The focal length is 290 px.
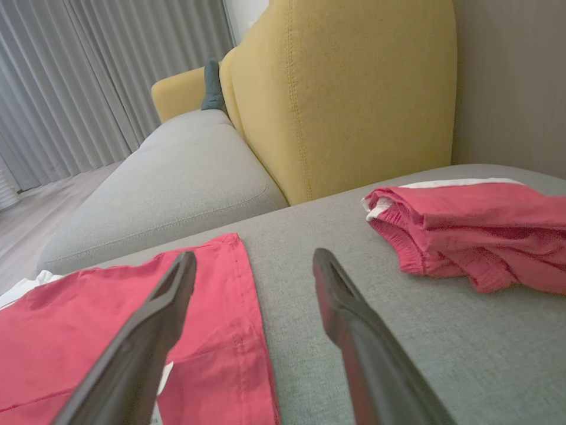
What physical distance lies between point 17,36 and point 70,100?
74.1 centimetres

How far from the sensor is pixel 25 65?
2.877 metres

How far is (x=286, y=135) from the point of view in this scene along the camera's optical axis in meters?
0.542

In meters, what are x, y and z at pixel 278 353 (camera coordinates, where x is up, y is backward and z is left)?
(-0.097, -0.195, 0.003)

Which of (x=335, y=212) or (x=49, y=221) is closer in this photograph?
(x=335, y=212)

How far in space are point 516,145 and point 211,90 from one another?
2.204 m

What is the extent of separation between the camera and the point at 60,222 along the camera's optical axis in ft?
6.164

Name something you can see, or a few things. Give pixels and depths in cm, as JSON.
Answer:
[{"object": "yellow backrest", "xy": [345, 89], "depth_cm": 48.6}]

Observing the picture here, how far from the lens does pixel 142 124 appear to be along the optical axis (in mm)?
3476

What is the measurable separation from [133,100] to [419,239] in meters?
3.886

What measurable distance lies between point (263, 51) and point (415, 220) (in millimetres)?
463

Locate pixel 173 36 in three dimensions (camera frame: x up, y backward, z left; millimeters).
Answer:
(1947, -3225, 1214)

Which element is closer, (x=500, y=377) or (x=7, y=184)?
(x=500, y=377)

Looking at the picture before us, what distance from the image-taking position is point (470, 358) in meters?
0.175

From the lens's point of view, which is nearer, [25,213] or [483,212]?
[483,212]

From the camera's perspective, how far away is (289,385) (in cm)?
17.4

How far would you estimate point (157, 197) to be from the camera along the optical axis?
63.4cm

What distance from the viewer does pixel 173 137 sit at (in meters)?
1.378
